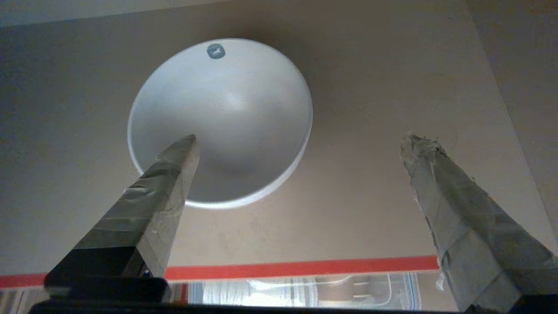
**Question:** What is the Euclidean distance between the surface at [493, 157] and the surface at [527, 69]?
**Answer:** 6.5 cm

**Question:** distance from camera to the surface at [368, 204]?
**Answer:** 20.2 cm

**Question:** Let me know the depth of the surface at [493, 157].
**Answer:** 20.4 cm

**Question:** From this vantage point, how far off is the surface at [151, 129]?
**Answer:** 18.4 cm

**Question:** How far back from the lens is the surface at [291, 94]?
**Answer:** 19.3 cm

**Question:** Can you measure the surface at [226, 103] to the surface at [368, 204]?
**Answer:** 13.2 cm

**Question:** How far back from the lens is the surface at [242, 147]?
**Answer:** 22.4 cm

**Question:** Range to the surface at [226, 103]?
**Answer:** 22.1 cm

